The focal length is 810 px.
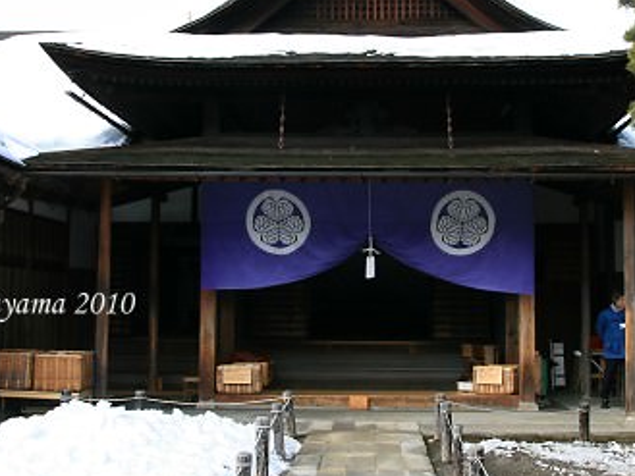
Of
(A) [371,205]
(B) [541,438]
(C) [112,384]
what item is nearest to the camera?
(B) [541,438]

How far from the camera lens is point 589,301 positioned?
52.5 ft

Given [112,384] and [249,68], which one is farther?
[112,384]

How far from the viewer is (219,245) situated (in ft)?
46.0

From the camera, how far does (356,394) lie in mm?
14634

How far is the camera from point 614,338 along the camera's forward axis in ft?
46.7

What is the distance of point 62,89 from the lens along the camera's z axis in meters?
20.7

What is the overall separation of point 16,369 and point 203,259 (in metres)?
3.47

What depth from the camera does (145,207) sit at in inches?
696

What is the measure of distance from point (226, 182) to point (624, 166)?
6513mm

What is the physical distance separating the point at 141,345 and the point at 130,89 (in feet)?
19.2

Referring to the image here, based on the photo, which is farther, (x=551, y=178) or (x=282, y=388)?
(x=282, y=388)

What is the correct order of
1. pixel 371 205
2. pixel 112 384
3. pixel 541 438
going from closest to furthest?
1. pixel 541 438
2. pixel 371 205
3. pixel 112 384

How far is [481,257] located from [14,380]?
26.0 ft

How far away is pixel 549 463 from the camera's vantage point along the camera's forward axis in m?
10.4

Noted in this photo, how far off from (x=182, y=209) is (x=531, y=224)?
7.84 m

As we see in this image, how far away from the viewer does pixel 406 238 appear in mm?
13907

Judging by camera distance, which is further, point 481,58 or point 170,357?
point 170,357

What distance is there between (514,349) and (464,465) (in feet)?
18.8

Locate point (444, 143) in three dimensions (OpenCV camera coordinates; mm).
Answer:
(2343, -1740, 14761)

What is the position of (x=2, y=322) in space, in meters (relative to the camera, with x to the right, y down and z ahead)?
(-5.35, 1.44, 13.97)

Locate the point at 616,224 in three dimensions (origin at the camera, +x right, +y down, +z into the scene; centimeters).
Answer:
(627, -29, 1680)

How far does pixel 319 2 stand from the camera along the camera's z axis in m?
16.6
